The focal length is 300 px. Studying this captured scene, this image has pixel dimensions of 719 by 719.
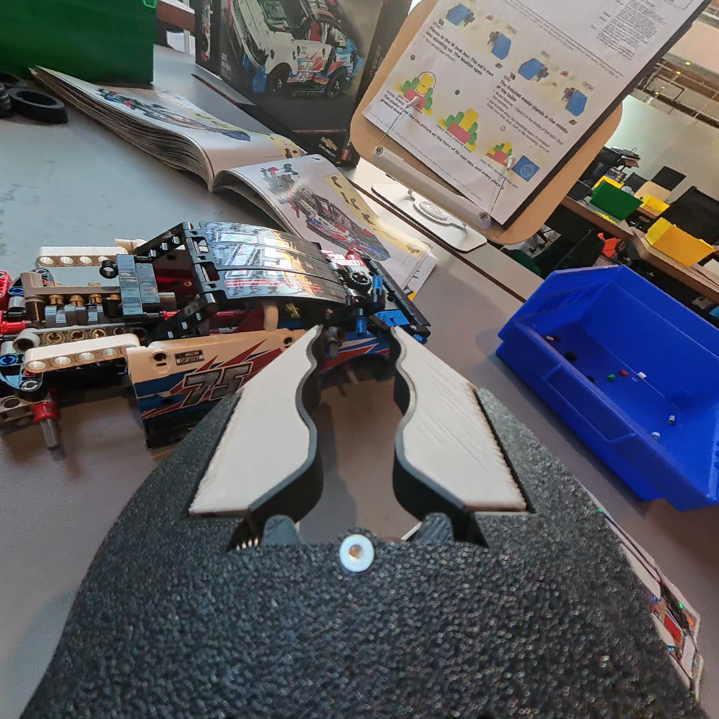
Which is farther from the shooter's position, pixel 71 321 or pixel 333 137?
pixel 333 137

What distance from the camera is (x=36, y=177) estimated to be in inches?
10.14

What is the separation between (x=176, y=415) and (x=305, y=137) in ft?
2.137

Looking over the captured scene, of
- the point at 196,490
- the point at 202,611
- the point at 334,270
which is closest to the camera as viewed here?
the point at 202,611

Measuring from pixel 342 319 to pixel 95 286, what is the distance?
138mm

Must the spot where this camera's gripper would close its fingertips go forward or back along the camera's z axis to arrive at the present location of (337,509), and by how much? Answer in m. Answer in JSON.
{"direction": "forward", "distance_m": 0.019}

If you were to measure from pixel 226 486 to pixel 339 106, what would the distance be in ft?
2.222

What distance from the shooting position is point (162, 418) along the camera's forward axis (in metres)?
0.159

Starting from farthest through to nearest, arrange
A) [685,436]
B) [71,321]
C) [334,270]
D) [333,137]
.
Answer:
[333,137] > [685,436] > [334,270] > [71,321]

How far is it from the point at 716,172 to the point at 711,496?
21.578 feet

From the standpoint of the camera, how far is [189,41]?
812mm

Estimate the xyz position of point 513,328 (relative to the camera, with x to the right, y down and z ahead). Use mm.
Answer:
(156, -31, 305)

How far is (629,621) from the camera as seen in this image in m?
0.047

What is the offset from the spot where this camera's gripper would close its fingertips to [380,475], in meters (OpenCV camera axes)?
(0.014, 0.089, 0.042)

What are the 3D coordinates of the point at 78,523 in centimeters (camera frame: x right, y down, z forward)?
(-12.0, 7.0, 12.9)

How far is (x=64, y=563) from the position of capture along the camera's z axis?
12.0 centimetres

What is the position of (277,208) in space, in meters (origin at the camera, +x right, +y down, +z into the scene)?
(-0.090, -0.165, 0.329)

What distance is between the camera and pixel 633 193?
154.69 inches

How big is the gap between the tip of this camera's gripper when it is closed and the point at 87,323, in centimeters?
14.1

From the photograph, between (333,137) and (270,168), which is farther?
(333,137)

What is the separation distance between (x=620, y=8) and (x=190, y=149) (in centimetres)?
59.9

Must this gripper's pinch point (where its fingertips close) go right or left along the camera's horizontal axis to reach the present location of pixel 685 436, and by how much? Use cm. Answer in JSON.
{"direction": "right", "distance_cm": 36.6}

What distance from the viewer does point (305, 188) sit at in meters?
0.384

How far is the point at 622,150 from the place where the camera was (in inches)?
103.04

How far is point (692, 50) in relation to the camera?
389.2cm

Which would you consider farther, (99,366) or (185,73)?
(185,73)

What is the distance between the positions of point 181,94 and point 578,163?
651 millimetres
